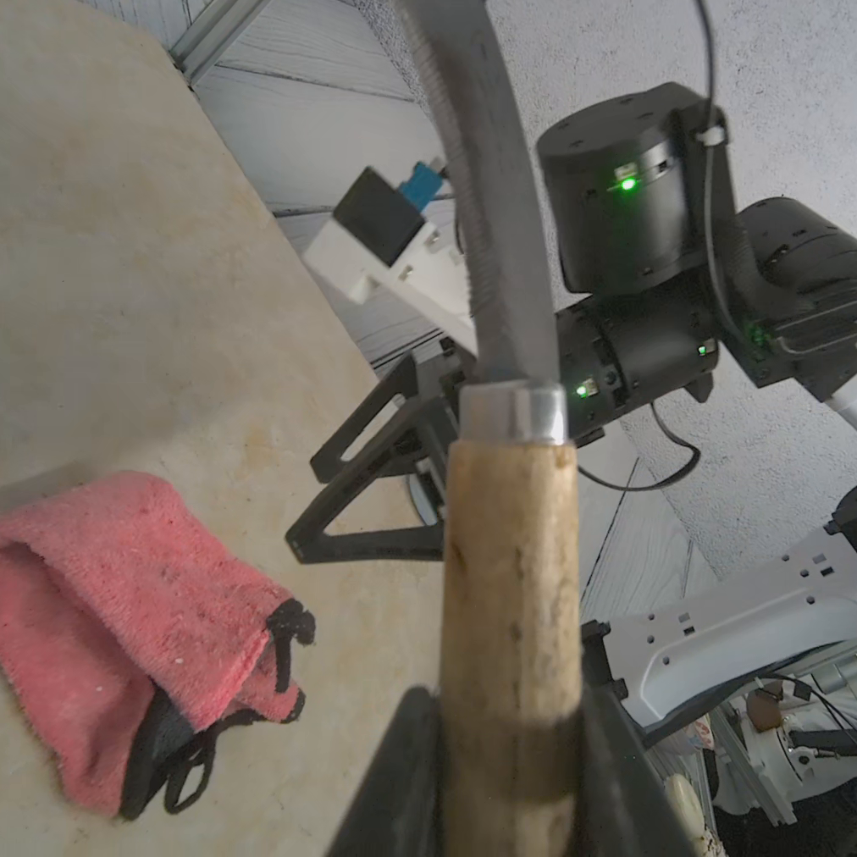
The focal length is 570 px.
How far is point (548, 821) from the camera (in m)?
0.07
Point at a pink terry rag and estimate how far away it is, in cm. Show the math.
Location: (129, 618)
Endpoints: (77, 488), (213, 751)
Size in the image = √((213 − 77)² + (751 − 488)²) = 296 px
Real size ≈ 14.3 cm
Depth = focal length × real size ÷ size in the image = 570 × 14.3 ÷ 296 = 27.5 cm
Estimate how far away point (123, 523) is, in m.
0.28
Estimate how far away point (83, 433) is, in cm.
33.5
